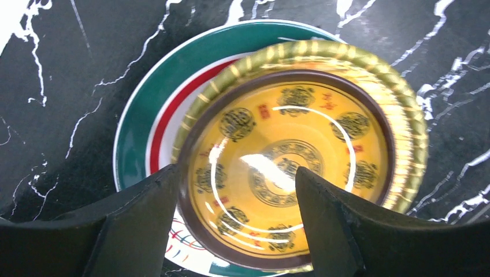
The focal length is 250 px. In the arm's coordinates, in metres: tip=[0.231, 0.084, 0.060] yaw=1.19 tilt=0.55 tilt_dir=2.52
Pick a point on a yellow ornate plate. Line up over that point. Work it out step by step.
Yellow ornate plate: pixel (329, 119)
Spot straight below the gripper: (232, 158)
Gap right in the picture ≈ 0.064 m
Gap up in the picture ≈ 0.024 m
Picture right, in the arm's axes = (cos(yaw), sin(yaw)) = (cos(1.19), sin(1.19)) = (0.372, 0.928)
Picture up, in the arm's axes = (-sin(yaw), cos(yaw)) = (-0.928, 0.372)
Move = gap right * picture right + gap up * picture up = 0.064 * (0.372, 0.928) + 0.024 * (-0.928, 0.372) = (0.002, 0.068) m
Target = tip + move = (0.231, 0.084) + (0.002, 0.068) = (0.233, 0.152) m
Distance to move = sqrt(0.002^2 + 0.068^2) = 0.068 m
Lined up before the move (within 0.02 m)? 0.068 >= 0.02, so no
